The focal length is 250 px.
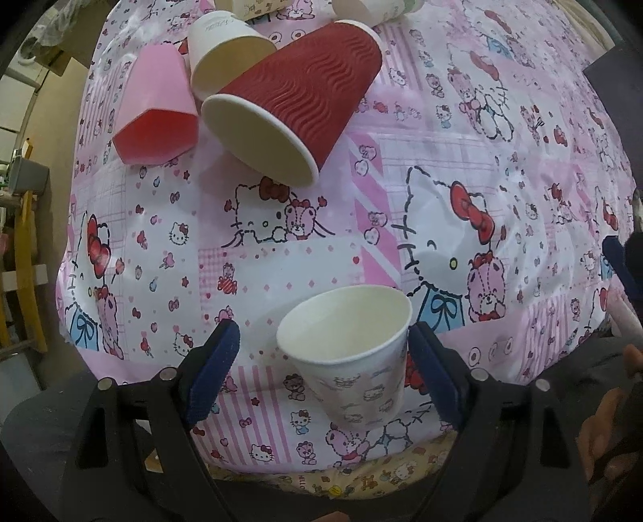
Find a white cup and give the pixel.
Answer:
(225, 52)

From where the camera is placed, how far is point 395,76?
0.602ft

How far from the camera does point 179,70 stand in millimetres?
122

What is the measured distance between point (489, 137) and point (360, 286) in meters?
0.207

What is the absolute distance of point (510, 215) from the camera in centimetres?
18.8

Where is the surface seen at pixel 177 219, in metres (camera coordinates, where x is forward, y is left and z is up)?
(0.167, 0.114, 0.030)

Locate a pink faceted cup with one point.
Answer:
(157, 117)

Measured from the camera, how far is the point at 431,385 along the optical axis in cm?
8.1

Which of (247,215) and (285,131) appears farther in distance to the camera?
(247,215)

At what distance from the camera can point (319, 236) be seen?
0.178 meters

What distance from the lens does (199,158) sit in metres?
0.168

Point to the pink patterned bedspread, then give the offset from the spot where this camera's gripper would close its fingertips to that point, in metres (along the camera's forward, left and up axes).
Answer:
(321, 249), offset (0.045, 0.001, 0.040)

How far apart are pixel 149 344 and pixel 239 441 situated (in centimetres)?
10.5

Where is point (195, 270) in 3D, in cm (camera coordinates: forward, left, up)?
(16.4, 9.4, -0.9)

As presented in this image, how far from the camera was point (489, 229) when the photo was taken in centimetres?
18.4

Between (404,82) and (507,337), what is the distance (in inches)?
10.43

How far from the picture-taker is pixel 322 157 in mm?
131

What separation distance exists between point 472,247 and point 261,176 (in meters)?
0.181

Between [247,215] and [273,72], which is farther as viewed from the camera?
[247,215]

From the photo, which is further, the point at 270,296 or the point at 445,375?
the point at 270,296

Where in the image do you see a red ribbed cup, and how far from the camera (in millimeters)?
(289, 108), 103 millimeters
